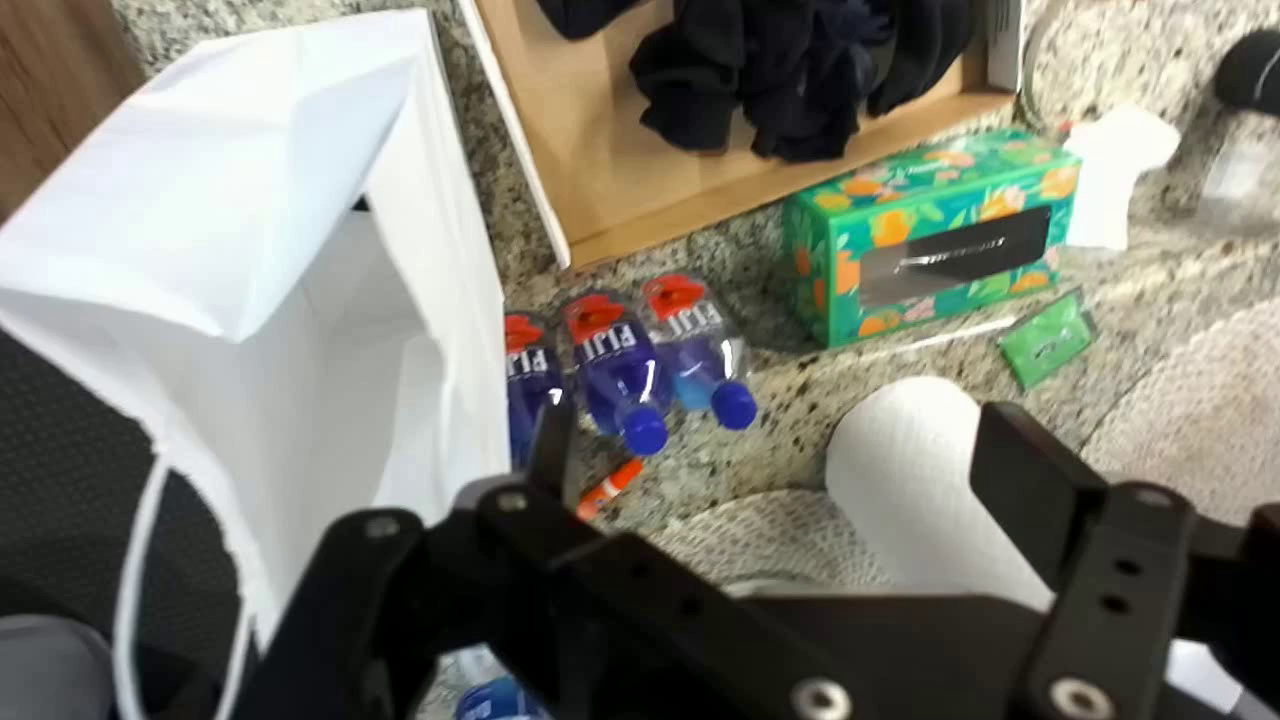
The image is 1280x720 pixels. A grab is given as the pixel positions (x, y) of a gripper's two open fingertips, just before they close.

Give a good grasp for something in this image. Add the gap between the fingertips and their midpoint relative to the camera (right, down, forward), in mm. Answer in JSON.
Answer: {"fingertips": [[592, 436], [679, 422]], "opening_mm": 65, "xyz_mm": [-6, 50, 533]}

